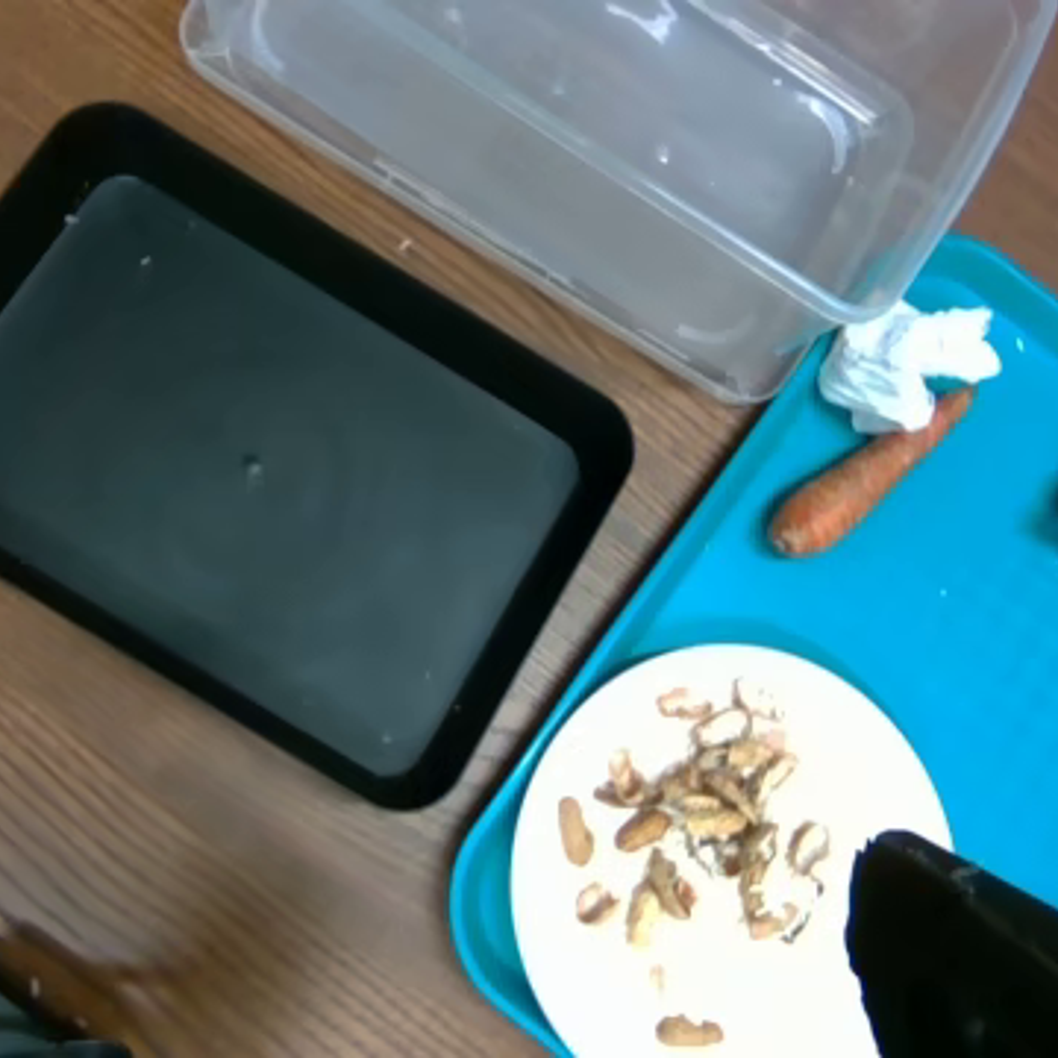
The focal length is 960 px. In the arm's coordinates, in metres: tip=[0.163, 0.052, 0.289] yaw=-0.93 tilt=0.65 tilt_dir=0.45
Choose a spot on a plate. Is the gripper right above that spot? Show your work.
Plate: at (780, 988)
Spot straight below the gripper: (287, 747)
Error right in the image ≈ 0.200 m
Error up in the image ≈ -0.094 m
Image right, in the arm's axes = (cos(yaw), sin(yaw)) = (cos(-0.93), sin(-0.93)) = (0.598, -0.802)
Image up, in the arm's axes = (-sin(yaw), cos(yaw)) = (0.802, 0.598)
Move = error right × image right + error up × image up = 0.200 × (0.598, -0.802) + (-0.094) × (0.802, 0.598) = (0.044, -0.217) m
New position = tip + move = (0.163, 0.052) + (0.044, -0.217) = (0.207, -0.165) m
Length of the move = √(0.044² + (-0.217)²) = 0.221 m
Lined up (within 0.02 m)? 0.221 ≥ 0.02, so no
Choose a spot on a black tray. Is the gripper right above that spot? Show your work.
Black tray: at (177, 409)
Spot straight below the gripper: (287, 747)
Error right in the image ≈ -0.050 m
Error up in the image ≈ 0.137 m
Image right, in the arm's axes = (cos(yaw), sin(yaw)) = (cos(-0.93), sin(-0.93)) = (0.598, -0.802)
Image up, in the arm's axes = (-sin(yaw), cos(yaw)) = (0.802, 0.598)
Move = error right × image right + error up × image up = -0.050 × (0.598, -0.802) + 0.137 × (0.802, 0.598) = (0.080, 0.122) m
New position = tip + move = (0.163, 0.052) + (0.080, 0.122) = (0.243, 0.174) m
Length of the move = √(0.080² + 0.122²) = 0.146 m
Lined up (within 0.02 m)? 0.146 ≥ 0.02, so no
